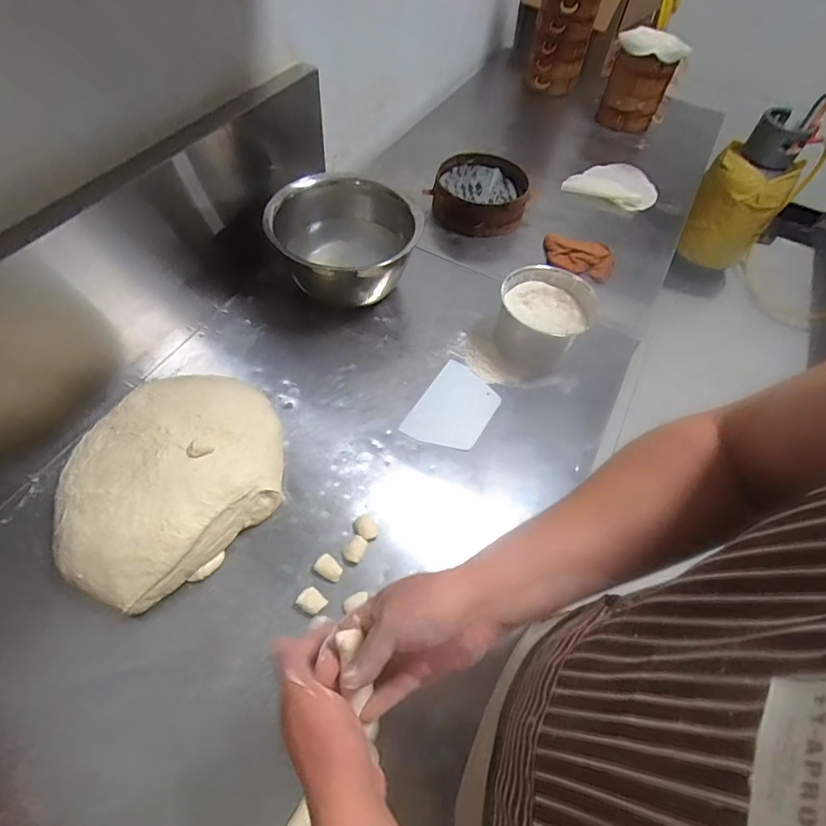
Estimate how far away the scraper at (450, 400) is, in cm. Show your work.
Edge pixels: (469, 368), (417, 441)
Real span ≈ 16.1 cm
Span in pixels = √((469 − 417)² + (441 − 368)²) = 90 px
Focal length ≈ 490 px
Depth = focal length × real span / span in pixels = 490 × 16.1 / 90 = 87.7 cm
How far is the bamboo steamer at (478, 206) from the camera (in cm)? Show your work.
Edge pixels: (424, 192), (529, 192)
Real span ≈ 25.8 cm
Span in pixels = 529 − 424 = 105 px
Depth = focal length × real span / span in pixels = 490 × 25.8 / 105 = 120.4 cm
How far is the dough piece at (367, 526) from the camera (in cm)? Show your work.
Edge pixels: (367, 513), (367, 541)
Real span ≈ 4.1 cm
Span in pixels = 541 − 513 = 28 px
Depth = focal length × real span / span in pixels = 490 × 4.1 / 28 = 71.7 cm
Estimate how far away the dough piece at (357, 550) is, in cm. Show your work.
Edge pixels: (364, 538), (346, 563)
Real span ≈ 4.3 cm
Span in pixels = √((364 − 346)² + (563 − 538)²) = 31 px
Depth = focal length × real span / span in pixels = 490 × 4.3 / 31 = 68.0 cm
